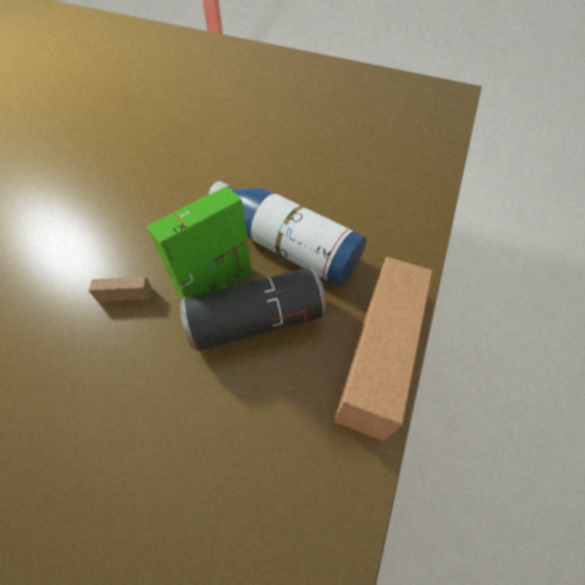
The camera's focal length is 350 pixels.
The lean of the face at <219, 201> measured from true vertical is 90 deg.
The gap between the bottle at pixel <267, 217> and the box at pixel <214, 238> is 2.1cm.
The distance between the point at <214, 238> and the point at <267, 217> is 7.9cm.
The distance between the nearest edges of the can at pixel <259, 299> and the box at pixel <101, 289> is 5.3cm.
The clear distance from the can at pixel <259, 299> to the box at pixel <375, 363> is 4.0cm.
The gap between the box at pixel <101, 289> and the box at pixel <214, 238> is 3.1cm.
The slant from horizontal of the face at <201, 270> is 90 deg.
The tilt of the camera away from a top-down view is 34 deg.
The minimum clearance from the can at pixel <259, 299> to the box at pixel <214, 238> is 0.4cm.
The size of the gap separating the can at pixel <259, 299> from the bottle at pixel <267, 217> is 0.8cm.
